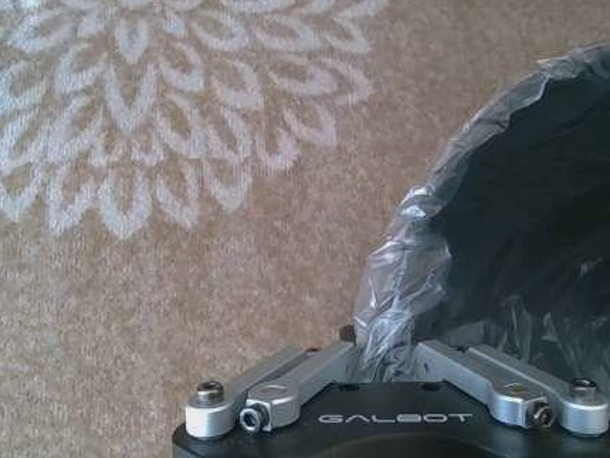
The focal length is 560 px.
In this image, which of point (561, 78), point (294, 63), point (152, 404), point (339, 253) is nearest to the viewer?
point (561, 78)

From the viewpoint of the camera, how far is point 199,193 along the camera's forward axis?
46.7 cm

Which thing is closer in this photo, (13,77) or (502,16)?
(13,77)

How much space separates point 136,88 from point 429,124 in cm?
25.7

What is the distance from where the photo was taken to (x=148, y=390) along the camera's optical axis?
0.43 meters

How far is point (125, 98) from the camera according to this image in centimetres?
48.2

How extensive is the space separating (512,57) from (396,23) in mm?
117

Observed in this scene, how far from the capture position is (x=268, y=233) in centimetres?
46.3

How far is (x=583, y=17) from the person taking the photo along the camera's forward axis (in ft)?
1.76

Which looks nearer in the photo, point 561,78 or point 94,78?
point 561,78

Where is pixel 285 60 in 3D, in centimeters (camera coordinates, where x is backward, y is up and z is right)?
(-50.1, 15.2, -1.7)

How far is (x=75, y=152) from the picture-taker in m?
0.47

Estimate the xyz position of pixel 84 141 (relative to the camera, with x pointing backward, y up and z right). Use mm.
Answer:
(-470, 73, -180)

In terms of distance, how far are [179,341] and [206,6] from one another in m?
0.30

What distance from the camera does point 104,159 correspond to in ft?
1.53

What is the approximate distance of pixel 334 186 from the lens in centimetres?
47.7

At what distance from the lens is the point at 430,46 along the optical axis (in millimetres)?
516

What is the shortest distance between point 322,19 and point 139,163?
0.697 feet

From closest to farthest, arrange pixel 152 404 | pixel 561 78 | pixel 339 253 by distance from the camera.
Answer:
pixel 561 78 < pixel 152 404 < pixel 339 253

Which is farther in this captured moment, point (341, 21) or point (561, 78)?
point (341, 21)

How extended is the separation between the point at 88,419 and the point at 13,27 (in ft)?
1.08

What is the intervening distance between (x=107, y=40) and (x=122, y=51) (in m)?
0.02

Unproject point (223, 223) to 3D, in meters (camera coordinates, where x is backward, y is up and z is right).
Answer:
(-0.462, 0.005, -0.066)
